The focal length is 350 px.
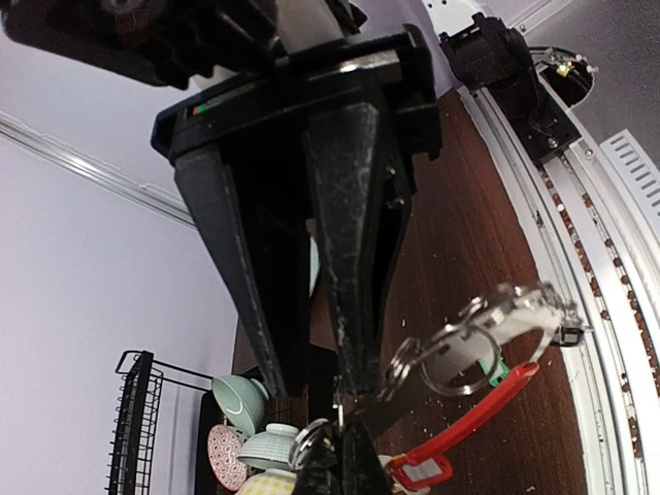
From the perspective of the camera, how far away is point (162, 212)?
33.05 inches

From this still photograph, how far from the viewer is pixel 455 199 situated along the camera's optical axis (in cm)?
44.3

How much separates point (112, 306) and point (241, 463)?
442mm

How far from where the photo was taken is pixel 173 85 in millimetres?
66

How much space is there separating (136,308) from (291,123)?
29.97 inches

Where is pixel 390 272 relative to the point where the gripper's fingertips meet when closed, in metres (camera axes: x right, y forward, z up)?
(0.017, 0.027, 0.047)

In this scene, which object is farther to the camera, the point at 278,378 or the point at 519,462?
the point at 519,462

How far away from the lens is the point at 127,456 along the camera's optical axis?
36.2cm

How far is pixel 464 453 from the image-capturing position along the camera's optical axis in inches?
11.61

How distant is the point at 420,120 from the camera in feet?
0.351

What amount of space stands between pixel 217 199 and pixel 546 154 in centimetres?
37.9

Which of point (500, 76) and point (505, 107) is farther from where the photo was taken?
point (505, 107)

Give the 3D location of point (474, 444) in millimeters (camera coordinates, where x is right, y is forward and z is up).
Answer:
(133, 291, -185)

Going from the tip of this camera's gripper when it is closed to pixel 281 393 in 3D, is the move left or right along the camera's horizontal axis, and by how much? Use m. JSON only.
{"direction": "left", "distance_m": 0.018}

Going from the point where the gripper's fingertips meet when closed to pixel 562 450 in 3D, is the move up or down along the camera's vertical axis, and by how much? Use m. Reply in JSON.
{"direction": "down", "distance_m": 0.113}

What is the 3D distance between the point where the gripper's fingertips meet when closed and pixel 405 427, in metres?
0.315

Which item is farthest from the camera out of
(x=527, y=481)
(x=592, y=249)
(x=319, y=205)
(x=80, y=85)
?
(x=80, y=85)

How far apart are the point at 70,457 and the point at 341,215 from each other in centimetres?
74.3

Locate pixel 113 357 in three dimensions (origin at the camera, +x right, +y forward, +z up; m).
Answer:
(-0.478, 0.606, -0.210)

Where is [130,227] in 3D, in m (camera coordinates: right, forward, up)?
(-0.525, 0.759, 0.076)

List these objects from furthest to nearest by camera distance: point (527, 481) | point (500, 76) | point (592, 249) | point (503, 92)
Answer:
point (503, 92), point (500, 76), point (592, 249), point (527, 481)

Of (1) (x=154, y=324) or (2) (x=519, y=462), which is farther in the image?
(1) (x=154, y=324)

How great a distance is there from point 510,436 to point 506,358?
78 mm

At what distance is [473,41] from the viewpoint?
29.4cm

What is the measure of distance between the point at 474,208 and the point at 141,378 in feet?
1.717

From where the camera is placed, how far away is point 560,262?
0.298 meters

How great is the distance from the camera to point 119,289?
0.678 metres
